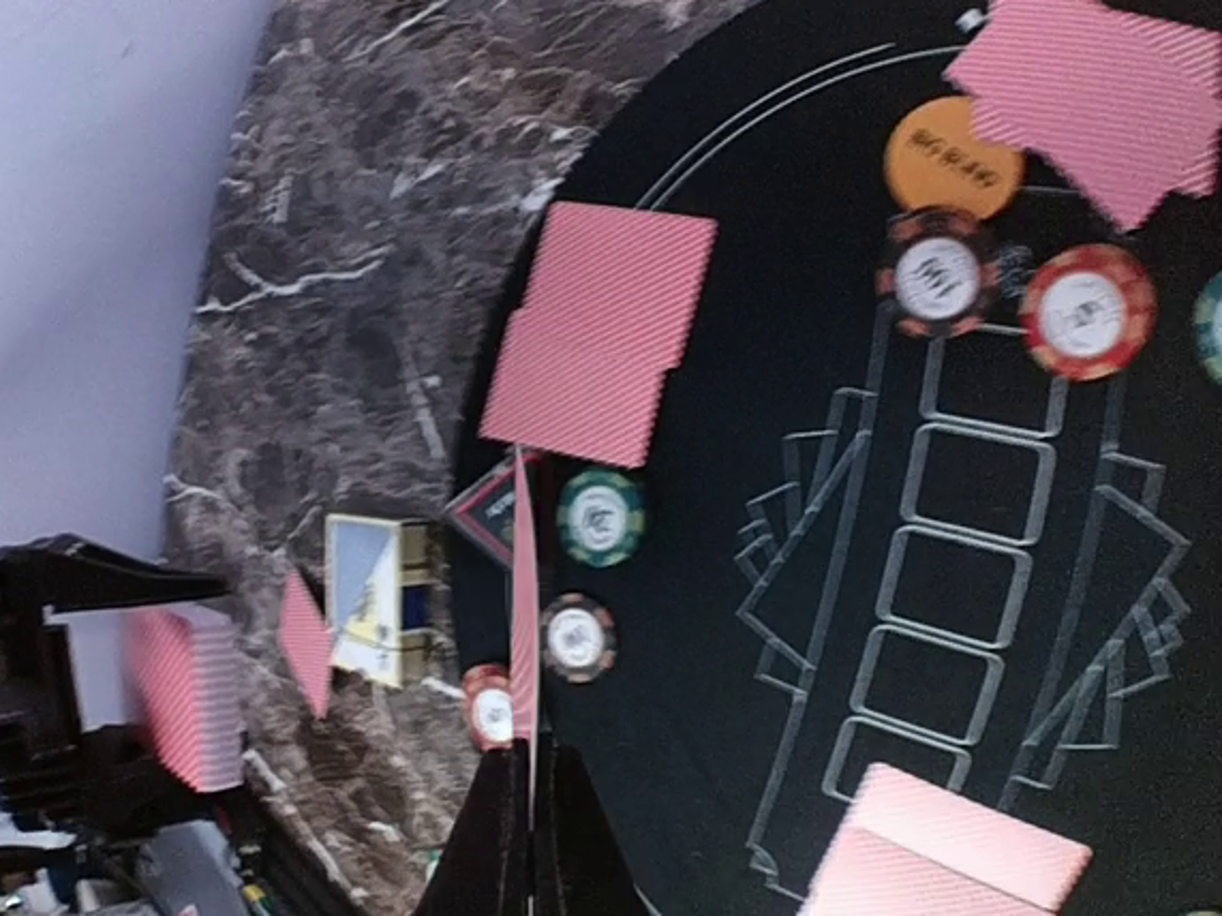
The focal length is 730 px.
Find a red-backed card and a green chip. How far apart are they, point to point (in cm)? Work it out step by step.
Red-backed card: at (570, 401), depth ~ 31.8 cm
Green chip: at (602, 499), depth ~ 29.8 cm
Offset in the image plane ~ 4.2 cm
Depth offset = 31.8 - 29.8 = 2.0 cm
Straight-line distance = sqrt(offset in the image plane**2 + depth offset**2) = sqrt(4.2**2 + 2.0**2) = 4.7 cm
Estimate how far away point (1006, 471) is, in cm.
20.4
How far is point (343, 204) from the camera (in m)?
0.465
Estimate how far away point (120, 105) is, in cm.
56.0
